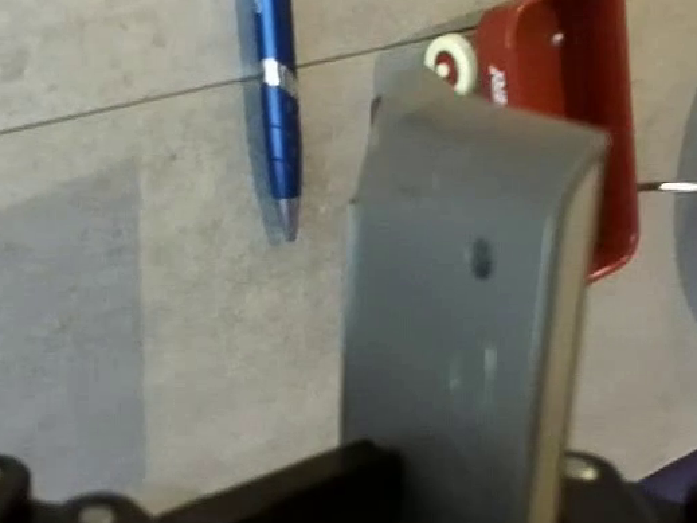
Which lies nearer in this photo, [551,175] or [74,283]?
[551,175]

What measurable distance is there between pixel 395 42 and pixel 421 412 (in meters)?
0.22

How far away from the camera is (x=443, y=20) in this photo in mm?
338

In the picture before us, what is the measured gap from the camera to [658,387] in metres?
0.46

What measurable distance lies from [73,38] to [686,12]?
0.25 meters

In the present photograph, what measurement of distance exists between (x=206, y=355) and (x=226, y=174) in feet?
0.19

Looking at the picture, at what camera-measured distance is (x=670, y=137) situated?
0.42 m

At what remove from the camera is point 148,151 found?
282 mm

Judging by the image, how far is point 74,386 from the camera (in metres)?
0.28

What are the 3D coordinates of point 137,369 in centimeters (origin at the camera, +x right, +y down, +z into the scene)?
(-6.5, 3.3, 29.5)

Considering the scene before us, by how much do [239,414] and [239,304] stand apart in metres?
0.04

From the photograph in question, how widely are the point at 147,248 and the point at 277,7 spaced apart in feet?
0.26

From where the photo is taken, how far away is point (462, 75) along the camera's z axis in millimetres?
326

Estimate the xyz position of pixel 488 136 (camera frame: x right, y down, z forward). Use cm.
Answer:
(1.6, -1.5, 12.1)

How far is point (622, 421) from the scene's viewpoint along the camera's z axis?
0.45 metres

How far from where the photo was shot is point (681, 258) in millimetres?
445

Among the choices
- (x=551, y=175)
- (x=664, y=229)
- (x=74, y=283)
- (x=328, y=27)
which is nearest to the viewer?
(x=551, y=175)

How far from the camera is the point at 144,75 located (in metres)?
0.28

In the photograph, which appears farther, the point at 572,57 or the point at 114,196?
the point at 572,57

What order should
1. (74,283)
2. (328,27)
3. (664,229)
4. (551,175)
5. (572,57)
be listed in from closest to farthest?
(551,175) → (74,283) → (328,27) → (572,57) → (664,229)

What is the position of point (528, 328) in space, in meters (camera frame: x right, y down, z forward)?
(0.020, 0.008, 0.115)

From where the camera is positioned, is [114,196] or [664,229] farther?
[664,229]

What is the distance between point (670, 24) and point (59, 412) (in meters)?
0.28
